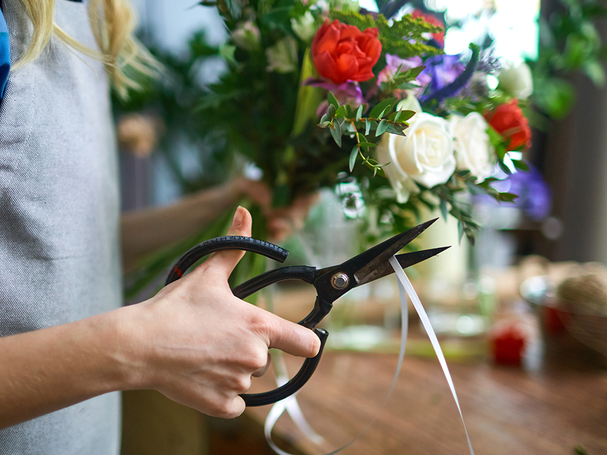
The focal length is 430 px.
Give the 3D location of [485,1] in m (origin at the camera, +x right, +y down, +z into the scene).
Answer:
(0.22, -0.28, 0.55)

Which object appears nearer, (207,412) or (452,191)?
(207,412)

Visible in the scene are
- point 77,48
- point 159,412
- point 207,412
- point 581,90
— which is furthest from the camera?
point 581,90

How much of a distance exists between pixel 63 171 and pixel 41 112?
57 mm

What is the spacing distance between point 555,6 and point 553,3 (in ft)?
0.05

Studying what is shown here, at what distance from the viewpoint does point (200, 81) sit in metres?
1.47

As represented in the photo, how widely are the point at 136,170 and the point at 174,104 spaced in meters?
0.55

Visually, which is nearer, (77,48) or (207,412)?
(207,412)

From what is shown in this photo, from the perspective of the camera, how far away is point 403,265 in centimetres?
39

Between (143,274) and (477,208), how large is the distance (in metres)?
0.66

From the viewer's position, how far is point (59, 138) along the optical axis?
1.25 ft

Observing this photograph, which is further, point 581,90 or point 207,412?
point 581,90

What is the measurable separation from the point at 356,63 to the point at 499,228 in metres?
0.81

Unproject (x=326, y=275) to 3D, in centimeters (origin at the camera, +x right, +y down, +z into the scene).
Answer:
(2, 4, 38)

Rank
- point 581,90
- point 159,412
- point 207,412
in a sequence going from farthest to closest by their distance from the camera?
1. point 581,90
2. point 159,412
3. point 207,412

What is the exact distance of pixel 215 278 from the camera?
322mm

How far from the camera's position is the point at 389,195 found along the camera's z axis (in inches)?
21.9

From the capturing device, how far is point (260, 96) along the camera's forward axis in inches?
22.2

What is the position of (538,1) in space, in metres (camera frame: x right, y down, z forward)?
(0.43, -0.41, 0.82)

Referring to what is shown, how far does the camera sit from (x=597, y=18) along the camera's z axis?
115cm

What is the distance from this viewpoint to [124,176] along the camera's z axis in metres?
1.87

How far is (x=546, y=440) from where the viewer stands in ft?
1.86

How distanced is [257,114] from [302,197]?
0.14m
